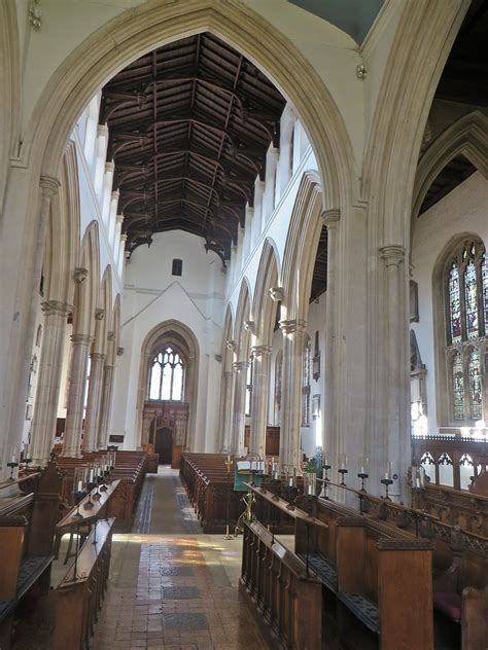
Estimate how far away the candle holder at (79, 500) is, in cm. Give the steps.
Edges: (82, 491), (77, 518)
Real size ~ 21.7 cm
Size in pixels = sqrt((82 - 77)**2 + (518 - 491)**2) = 27 px
Focal length ~ 540 px
Distance from the camera = focal length * real size / size in pixels = 540 * 21.7 / 27 = 434.0 cm
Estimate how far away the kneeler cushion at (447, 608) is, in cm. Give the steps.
Edges: (453, 592), (453, 621)
Real size ~ 17.6 cm
Size in pixels = 621 - 592 = 29 px
Distance from the camera = focal length * real size / size in pixels = 540 * 17.6 / 29 = 327.7 cm
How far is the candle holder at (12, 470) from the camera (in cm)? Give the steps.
Edges: (12, 461), (12, 480)
Real size ~ 19.8 cm
Size in pixels = 480 - 461 = 19 px
Distance from the camera = focal length * real size / size in pixels = 540 * 19.8 / 19 = 562.7 cm
